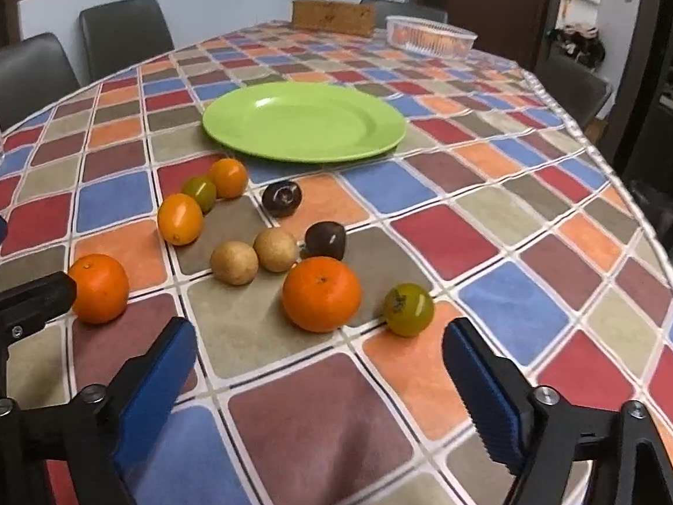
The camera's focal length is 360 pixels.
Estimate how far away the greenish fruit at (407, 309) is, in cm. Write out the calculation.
True size ≈ 2.9 cm
Endpoints: (401, 336), (415, 283)
Apparent size = √((415 - 401)² + (336 - 283)²) = 55 px
Depth = focal length × true size / apparent size = 360 × 2.9 / 55 = 19.0 cm
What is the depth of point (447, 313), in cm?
20.4
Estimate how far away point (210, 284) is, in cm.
20.8
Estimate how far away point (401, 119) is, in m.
0.386
